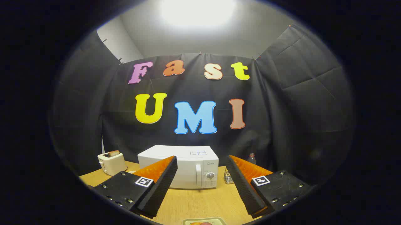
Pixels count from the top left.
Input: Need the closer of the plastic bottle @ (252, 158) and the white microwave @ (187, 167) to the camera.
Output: white microwave
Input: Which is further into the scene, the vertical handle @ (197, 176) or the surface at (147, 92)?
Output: surface at (147, 92)
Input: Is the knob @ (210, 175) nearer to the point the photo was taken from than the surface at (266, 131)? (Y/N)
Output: Y
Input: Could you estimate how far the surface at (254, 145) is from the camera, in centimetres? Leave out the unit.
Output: 78.3
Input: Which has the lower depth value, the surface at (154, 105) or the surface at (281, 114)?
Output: surface at (281, 114)
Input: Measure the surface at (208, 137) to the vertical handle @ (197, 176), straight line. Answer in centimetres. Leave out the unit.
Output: 43.0
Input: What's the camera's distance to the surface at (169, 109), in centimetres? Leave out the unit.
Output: 82.2
